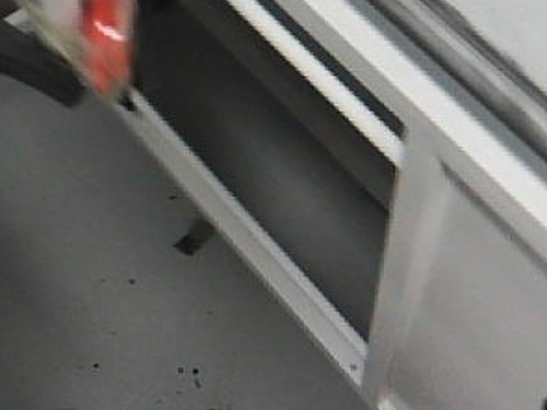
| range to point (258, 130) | 115.8 centimeters. |
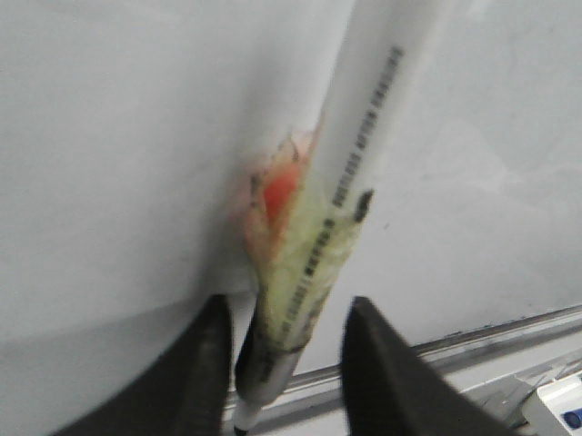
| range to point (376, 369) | 8.2 centimeters. |
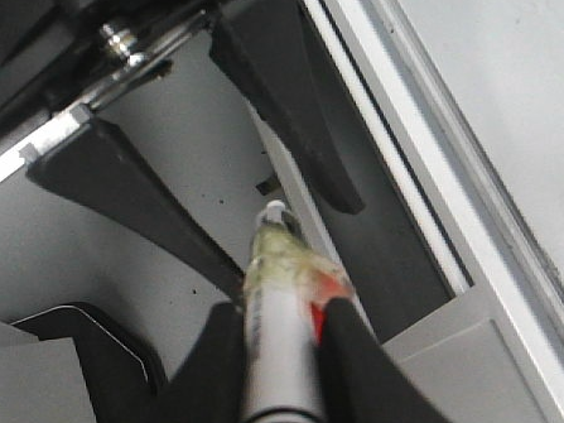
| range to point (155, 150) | 123.4 centimeters. |
